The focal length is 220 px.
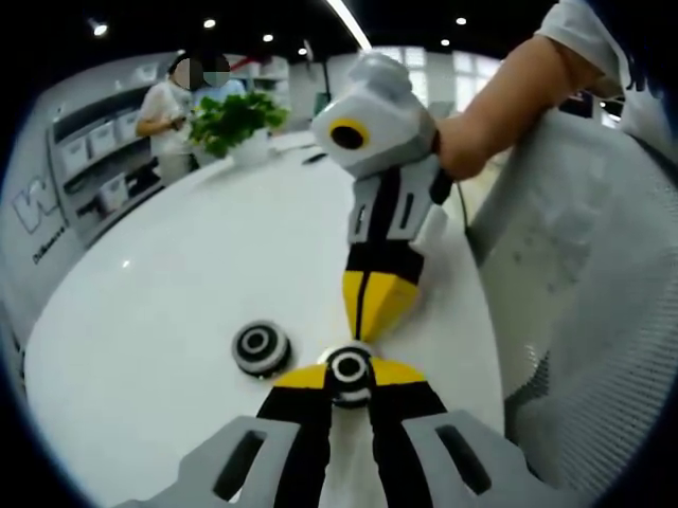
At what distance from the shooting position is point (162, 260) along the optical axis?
0.274 metres

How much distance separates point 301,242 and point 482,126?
23.2 centimetres

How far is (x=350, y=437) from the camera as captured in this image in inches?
3.92

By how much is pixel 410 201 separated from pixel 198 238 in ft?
1.084

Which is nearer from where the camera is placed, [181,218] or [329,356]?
[329,356]

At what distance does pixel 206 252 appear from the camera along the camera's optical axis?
0.274m

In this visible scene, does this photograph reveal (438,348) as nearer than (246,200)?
Yes

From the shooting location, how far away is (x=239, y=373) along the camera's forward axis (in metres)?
0.136

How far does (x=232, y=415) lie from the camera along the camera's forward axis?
0.109 meters

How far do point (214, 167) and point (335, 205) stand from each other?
91.7cm

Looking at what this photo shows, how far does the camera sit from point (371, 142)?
132mm

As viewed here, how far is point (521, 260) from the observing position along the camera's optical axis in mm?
175

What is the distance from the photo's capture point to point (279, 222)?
311 millimetres

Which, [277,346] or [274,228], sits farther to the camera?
[274,228]

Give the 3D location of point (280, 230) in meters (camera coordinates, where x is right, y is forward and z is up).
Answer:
(-0.087, 0.293, 0.040)

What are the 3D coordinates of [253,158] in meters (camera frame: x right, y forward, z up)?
(-0.316, 0.681, 0.353)

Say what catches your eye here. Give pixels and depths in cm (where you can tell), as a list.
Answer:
- person (174, 111)
- wheel (350, 372): 12.0 cm

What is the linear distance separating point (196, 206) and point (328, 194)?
0.343 metres
